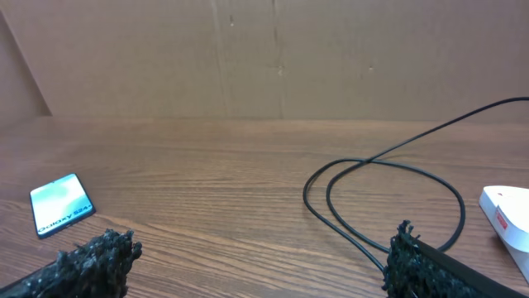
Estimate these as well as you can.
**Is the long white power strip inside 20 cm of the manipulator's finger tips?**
No

